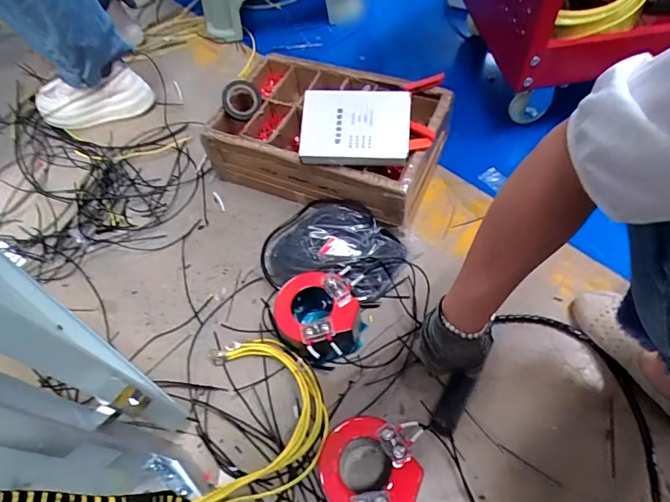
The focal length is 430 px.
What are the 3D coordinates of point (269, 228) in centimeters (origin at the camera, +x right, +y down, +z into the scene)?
(-12.0, -4.1, 79.4)

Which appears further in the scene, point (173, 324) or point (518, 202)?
point (173, 324)

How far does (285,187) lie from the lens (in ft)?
2.586

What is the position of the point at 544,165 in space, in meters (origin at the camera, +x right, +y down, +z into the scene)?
(0.181, -0.074, 0.377)

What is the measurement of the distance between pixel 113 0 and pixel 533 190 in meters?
0.936

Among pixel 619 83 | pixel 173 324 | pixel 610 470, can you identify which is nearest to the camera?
pixel 619 83

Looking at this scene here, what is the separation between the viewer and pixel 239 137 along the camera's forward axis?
2.472ft

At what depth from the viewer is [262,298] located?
0.710 meters

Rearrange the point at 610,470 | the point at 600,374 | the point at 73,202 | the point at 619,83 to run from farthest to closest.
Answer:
1. the point at 73,202
2. the point at 600,374
3. the point at 610,470
4. the point at 619,83

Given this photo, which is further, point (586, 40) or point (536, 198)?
point (586, 40)

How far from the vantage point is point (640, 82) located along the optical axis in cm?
27.9

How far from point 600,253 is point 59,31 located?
954 mm

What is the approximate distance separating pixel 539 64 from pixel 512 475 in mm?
622

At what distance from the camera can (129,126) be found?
0.923 m

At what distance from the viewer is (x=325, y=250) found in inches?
28.02

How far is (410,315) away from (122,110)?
74.6cm

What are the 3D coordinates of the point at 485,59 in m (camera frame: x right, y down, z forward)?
(0.361, -0.460, 1.043)

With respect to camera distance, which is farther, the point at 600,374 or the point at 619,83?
the point at 600,374

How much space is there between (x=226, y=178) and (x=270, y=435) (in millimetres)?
484

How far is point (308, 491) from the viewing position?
56.4 centimetres

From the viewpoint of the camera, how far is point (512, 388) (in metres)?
0.603

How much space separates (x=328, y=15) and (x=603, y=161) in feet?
3.392

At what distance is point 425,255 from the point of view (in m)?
0.729
